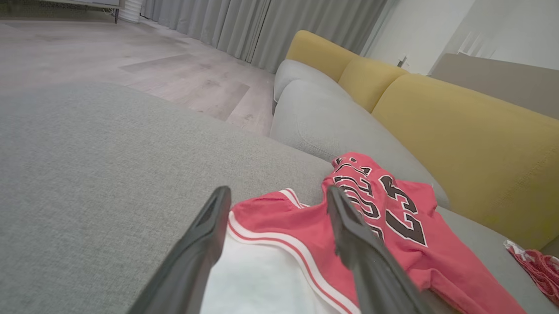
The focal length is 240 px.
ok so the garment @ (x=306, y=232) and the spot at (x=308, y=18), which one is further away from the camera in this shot The spot at (x=308, y=18) is deeper.
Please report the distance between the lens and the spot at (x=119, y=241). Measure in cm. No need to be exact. Looks like 17 cm.
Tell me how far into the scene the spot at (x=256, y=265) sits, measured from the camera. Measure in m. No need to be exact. That's 0.19 m.
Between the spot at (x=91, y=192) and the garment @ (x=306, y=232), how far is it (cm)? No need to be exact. Roughly 19 cm in a straight line.
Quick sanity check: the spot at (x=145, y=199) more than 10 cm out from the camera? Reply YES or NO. YES
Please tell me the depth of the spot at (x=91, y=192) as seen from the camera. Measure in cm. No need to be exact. Around 20 cm.
